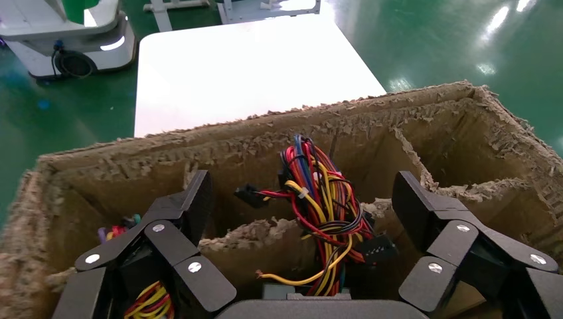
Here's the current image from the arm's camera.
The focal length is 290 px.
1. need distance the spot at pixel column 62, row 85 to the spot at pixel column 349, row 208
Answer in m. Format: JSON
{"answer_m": 2.19}
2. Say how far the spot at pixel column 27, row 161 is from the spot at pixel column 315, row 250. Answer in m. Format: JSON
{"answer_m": 1.76}
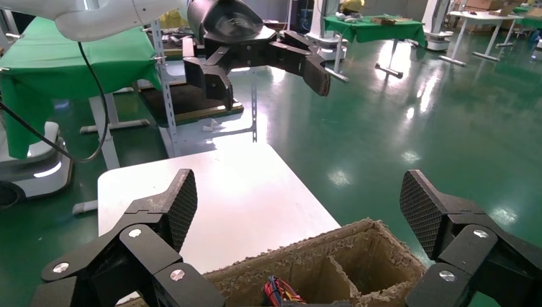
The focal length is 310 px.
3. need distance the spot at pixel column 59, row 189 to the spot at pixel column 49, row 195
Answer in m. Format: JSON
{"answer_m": 0.09}
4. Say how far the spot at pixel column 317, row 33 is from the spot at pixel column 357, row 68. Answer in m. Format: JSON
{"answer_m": 0.65}
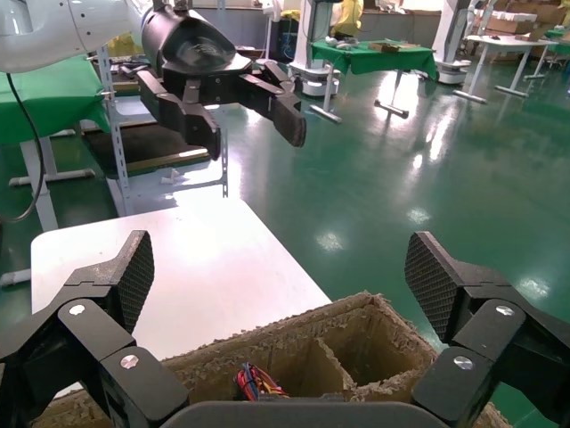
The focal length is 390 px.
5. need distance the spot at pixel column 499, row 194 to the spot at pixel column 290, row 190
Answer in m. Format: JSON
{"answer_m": 1.36}
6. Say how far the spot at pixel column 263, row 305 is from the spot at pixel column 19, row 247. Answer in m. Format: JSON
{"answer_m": 1.72}
